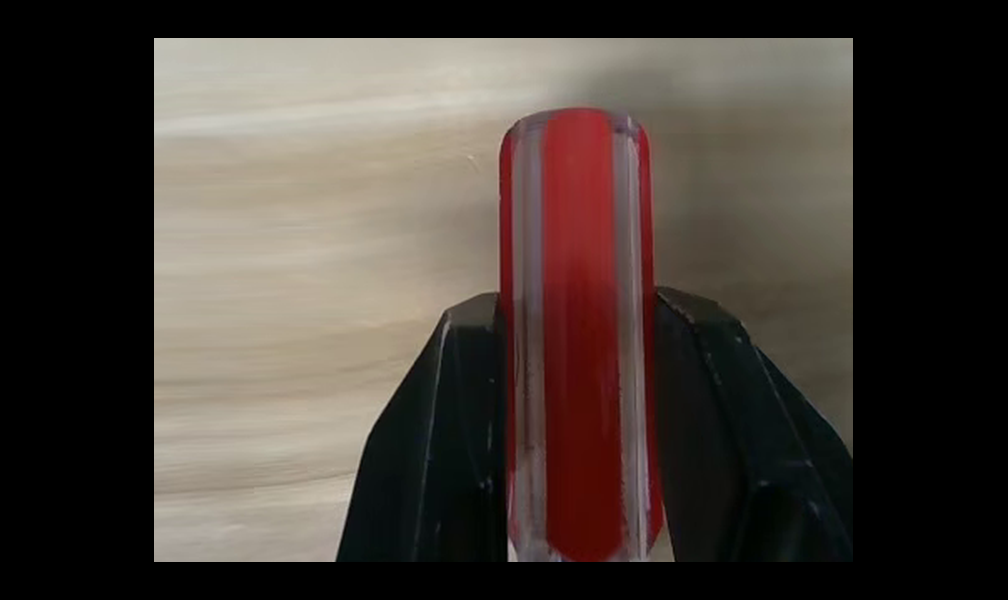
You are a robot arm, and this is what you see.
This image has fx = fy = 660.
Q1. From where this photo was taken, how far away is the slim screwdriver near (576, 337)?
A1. The depth is 9.3 cm.

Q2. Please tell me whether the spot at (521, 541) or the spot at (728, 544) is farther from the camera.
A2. Looks like the spot at (521, 541).

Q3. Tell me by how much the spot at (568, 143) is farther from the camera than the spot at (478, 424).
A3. By about 2.3 cm.

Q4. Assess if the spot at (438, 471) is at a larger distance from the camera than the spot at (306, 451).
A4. no

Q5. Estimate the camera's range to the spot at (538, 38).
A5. 14.5 cm from the camera.

